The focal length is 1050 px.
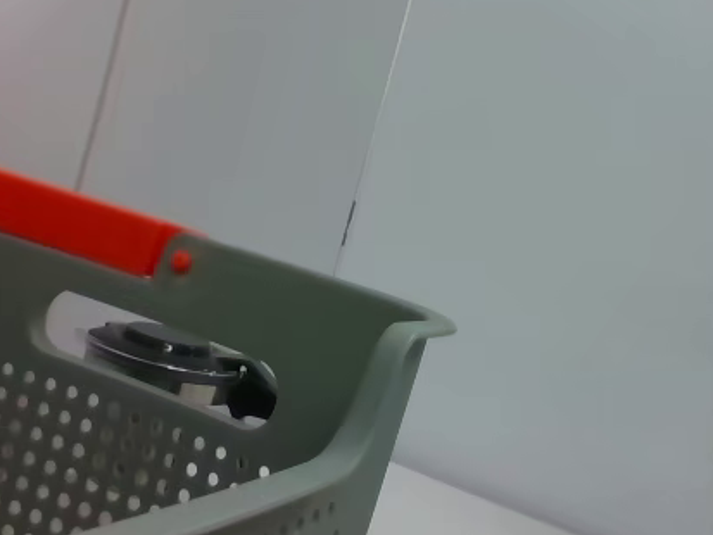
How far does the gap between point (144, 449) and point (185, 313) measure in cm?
5.4

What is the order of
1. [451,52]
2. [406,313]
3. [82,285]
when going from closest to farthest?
[406,313], [82,285], [451,52]

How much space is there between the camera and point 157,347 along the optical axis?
0.548m

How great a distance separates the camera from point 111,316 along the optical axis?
0.664m

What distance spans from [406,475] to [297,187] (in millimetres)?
258

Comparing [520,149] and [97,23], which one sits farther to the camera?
[520,149]

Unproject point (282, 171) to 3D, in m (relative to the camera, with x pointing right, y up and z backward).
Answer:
(-0.056, 0.073, -0.803)

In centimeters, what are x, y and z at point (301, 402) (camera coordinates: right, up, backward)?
(-2.0, -4.8, -37.8)

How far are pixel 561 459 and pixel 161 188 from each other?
39.8 centimetres

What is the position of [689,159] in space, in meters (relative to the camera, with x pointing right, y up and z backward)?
(0.263, 0.085, -0.818)

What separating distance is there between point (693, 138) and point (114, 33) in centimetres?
45.8

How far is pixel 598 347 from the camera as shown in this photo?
843 mm

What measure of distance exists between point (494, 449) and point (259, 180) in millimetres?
303

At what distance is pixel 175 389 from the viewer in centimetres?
53.7

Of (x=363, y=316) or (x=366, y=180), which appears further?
(x=366, y=180)

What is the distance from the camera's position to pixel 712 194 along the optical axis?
0.809m

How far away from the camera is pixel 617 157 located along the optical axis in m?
0.843

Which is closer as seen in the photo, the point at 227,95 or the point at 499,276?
the point at 227,95

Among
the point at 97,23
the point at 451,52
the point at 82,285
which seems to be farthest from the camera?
the point at 451,52

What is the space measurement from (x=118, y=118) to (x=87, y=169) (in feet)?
0.120

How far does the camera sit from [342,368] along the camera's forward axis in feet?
1.216

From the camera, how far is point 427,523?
765 mm

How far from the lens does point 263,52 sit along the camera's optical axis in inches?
29.04
